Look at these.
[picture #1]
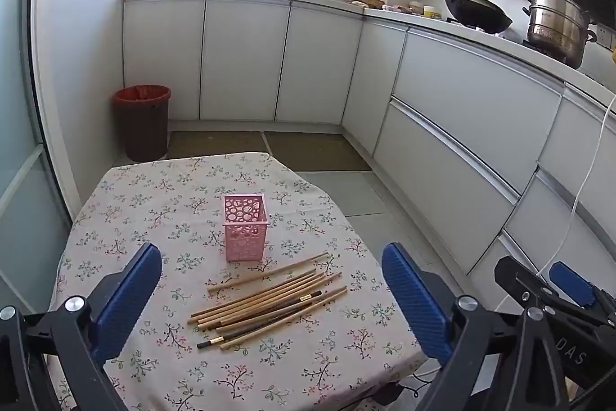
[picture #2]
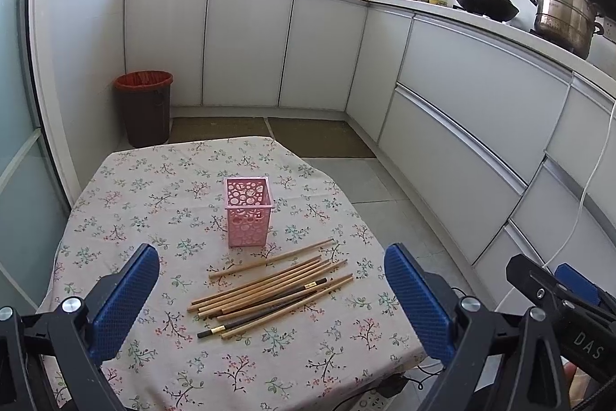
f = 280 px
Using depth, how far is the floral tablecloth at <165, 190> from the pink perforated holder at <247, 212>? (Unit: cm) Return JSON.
{"estimate_cm": 23.3}
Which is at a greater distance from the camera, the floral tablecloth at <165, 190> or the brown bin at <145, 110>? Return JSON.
{"estimate": "brown bin"}
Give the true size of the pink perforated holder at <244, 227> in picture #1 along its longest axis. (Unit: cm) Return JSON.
{"estimate_cm": 12.2}
